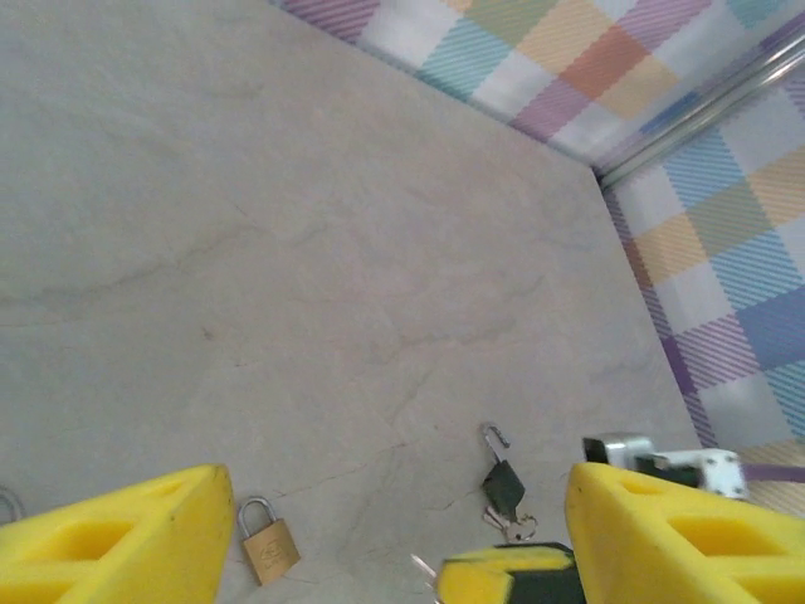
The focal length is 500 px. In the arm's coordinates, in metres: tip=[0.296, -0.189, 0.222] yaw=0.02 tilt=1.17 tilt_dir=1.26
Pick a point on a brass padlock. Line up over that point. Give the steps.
Brass padlock: at (269, 548)
Where the gripper would land: (132, 578)
Gap right in the image ~ 0.060 m
Gap up in the image ~ 0.017 m
Image right, in the arm's axes = (cos(yaw), sin(yaw)) = (cos(0.02), sin(0.02)) = (1.000, 0.020)
Image up, in the arm's axes = (-sin(yaw), cos(yaw)) = (-0.020, 1.000)
Move = gap right * image right + gap up * image up = 0.060 * (1.000, 0.020) + 0.017 * (-0.020, 1.000) = (0.060, 0.018) m
Target = tip + move = (0.296, -0.189) + (0.060, 0.018) = (0.356, -0.171) m
Length of the move = sqrt(0.060**2 + 0.018**2) = 0.063 m
Lined up before moving (within 0.02 m)? 0.063 >= 0.02, so no
